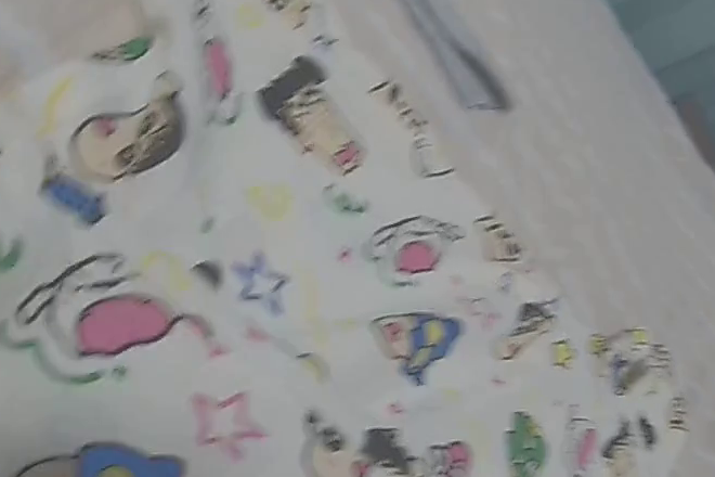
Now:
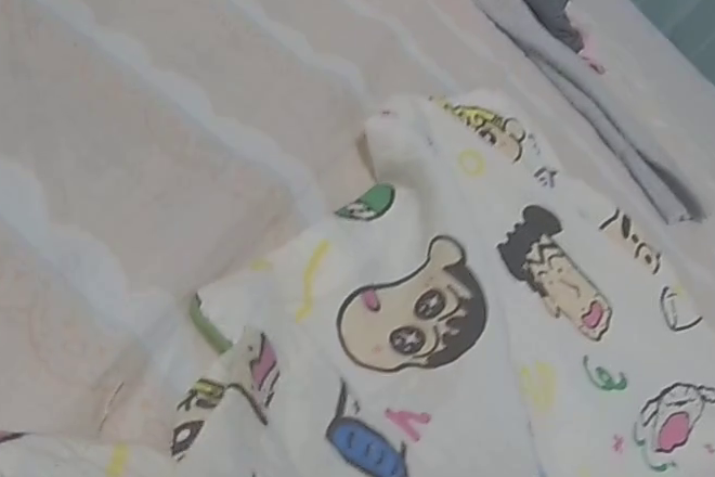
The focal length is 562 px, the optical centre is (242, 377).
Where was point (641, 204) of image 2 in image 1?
[433, 81]
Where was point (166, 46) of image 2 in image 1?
out of view
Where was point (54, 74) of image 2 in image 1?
out of view
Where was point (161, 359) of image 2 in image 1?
out of view
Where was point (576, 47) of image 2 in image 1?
out of view
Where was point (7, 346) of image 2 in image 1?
out of view
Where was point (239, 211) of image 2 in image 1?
out of view
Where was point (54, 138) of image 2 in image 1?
out of view
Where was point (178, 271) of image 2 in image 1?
out of view
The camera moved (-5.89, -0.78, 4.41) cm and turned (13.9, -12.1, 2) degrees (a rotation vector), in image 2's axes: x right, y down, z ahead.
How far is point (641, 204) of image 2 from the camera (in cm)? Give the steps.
Match in image 1: (433, 81)
Lens distortion: too large to triangulate
Estimated depth ≈ 31.7 cm
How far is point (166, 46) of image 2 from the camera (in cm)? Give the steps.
Match in image 1: out of view, so can't triangulate
Estimated depth ≈ 19.0 cm
